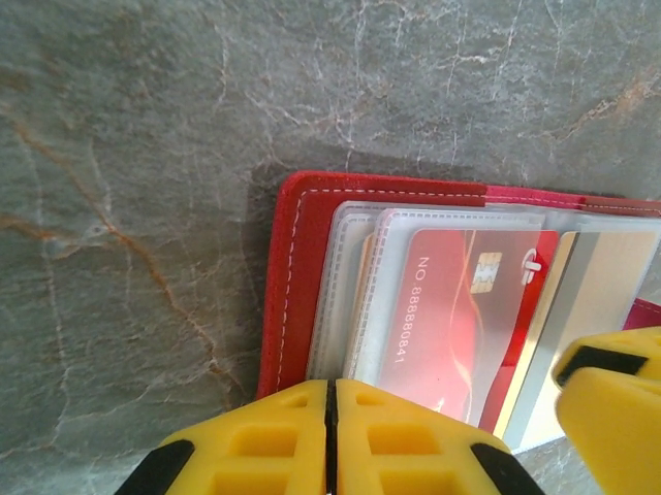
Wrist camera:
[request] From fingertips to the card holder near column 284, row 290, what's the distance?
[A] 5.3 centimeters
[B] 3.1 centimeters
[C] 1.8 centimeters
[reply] B
